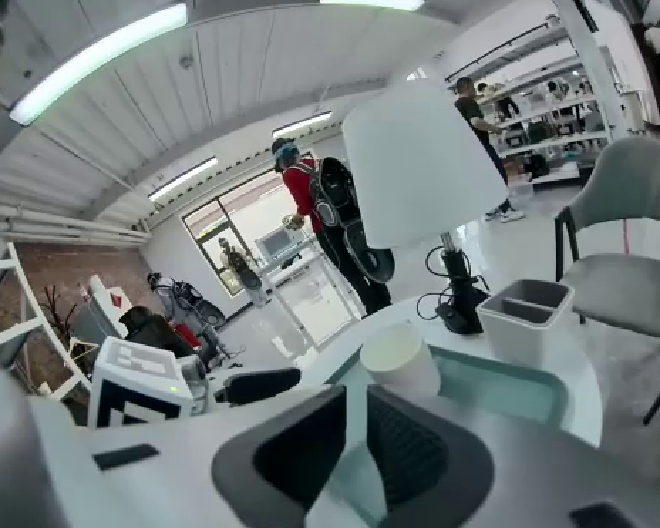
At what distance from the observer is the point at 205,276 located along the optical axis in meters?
4.26

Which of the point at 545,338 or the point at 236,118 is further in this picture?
the point at 236,118

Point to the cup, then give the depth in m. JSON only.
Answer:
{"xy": [400, 360], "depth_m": 0.211}

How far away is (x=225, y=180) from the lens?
4.21 metres

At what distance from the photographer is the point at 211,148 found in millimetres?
3051

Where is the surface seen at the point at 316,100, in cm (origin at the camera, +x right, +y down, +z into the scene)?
(-27.4, -271.4, 314.6)

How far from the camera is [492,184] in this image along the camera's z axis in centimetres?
19.3

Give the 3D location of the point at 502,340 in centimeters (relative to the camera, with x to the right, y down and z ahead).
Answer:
(20.3, 8.9, 19.7)

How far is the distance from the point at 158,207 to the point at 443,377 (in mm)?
5102

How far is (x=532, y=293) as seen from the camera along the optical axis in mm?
235

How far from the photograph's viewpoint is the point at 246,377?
20.8 cm

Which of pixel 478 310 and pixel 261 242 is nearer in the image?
pixel 478 310

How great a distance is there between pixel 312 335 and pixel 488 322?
212.1cm

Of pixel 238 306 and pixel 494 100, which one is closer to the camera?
pixel 494 100

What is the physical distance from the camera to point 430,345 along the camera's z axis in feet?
1.00

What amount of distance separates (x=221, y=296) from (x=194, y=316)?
6.226 ft

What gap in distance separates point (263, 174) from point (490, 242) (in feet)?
14.55

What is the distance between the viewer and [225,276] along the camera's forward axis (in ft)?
14.70
